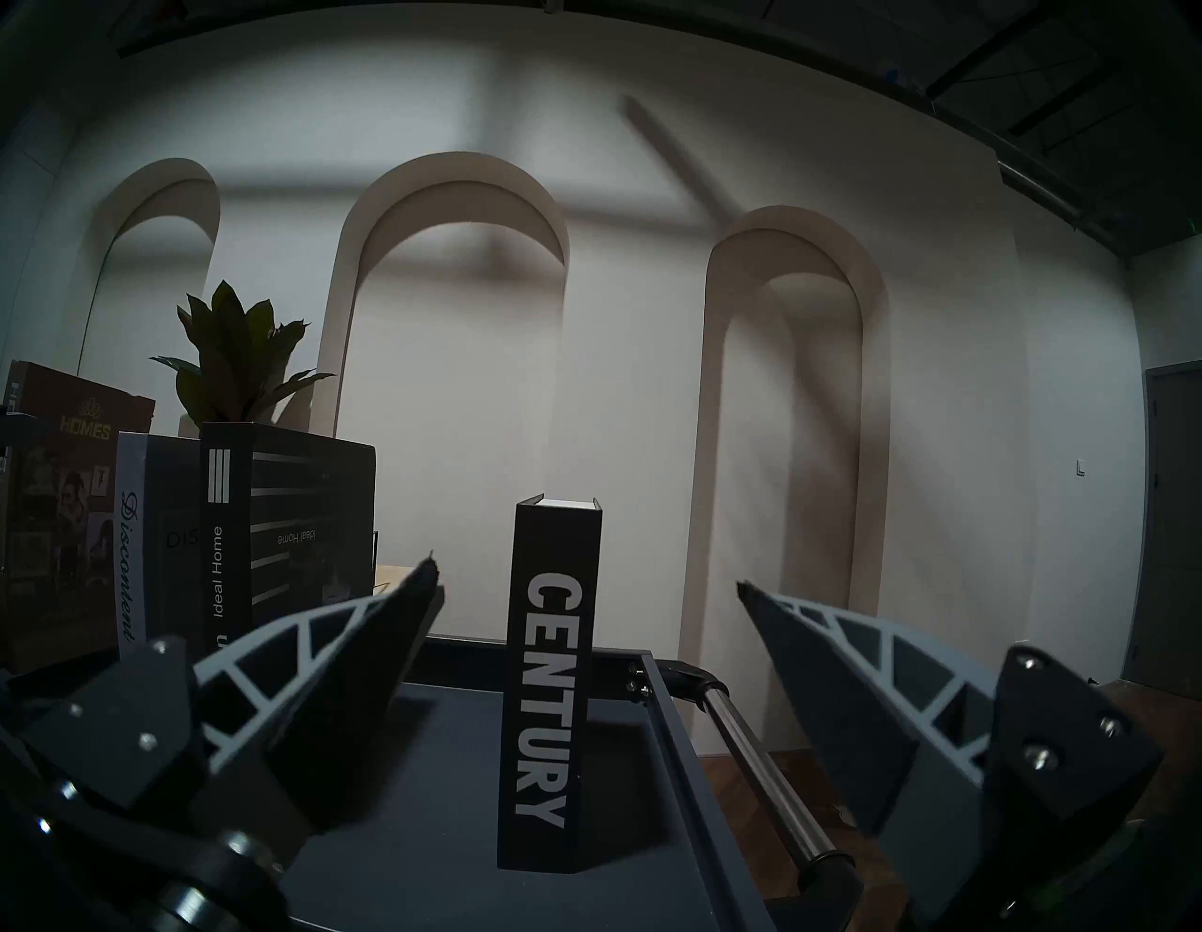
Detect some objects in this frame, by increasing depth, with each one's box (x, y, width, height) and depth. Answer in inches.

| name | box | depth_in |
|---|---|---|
| gray book | [113, 432, 91, 230] | 9.4 |
| black book | [497, 496, 105, 377] | 9.5 |
| black book | [200, 422, 175, 230] | 10.4 |
| green potted plant | [152, 281, 181, 146] | 47.5 |

